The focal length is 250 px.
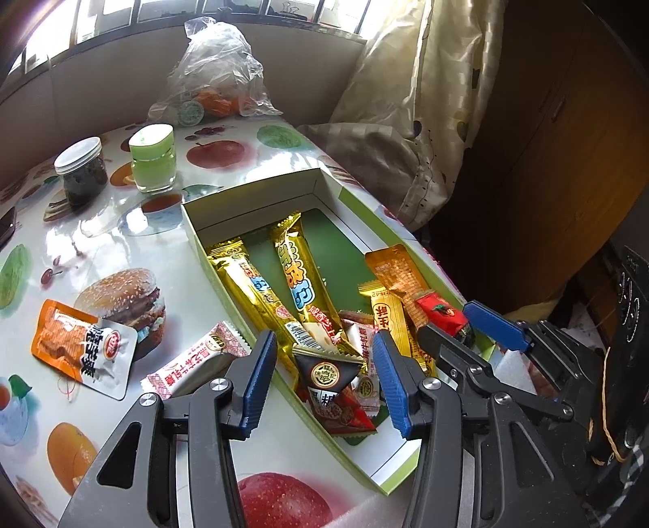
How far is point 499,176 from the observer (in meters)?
0.624

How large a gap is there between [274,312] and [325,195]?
15.4cm

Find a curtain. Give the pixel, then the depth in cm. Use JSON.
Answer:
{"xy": [417, 101], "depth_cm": 42.8}

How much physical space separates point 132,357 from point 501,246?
0.967 m

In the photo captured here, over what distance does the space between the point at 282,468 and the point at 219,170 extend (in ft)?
0.990

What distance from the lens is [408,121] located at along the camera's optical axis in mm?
509

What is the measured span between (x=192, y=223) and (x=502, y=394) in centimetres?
23.0

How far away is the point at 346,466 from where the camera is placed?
0.116 meters

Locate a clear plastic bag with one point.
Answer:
(215,85)

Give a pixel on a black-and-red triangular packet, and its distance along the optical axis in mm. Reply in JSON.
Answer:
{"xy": [332, 389], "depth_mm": 115}

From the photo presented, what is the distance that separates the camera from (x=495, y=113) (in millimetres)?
474

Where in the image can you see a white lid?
(78, 153)

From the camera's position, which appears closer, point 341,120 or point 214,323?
point 214,323

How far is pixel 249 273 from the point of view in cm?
16.4

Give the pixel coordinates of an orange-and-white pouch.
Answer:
(81, 349)

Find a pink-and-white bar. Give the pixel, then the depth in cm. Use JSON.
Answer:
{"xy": [199, 361], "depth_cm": 12.6}

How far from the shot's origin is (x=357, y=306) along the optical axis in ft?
0.649

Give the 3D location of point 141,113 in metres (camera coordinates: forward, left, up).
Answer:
(0.325, 0.364, 0.321)

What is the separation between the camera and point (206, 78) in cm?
27.3

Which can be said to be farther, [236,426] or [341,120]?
[341,120]

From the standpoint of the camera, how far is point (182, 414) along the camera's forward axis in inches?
2.44

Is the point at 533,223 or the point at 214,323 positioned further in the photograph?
the point at 533,223

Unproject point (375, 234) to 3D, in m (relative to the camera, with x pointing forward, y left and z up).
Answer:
(0.228, -0.049, 0.035)
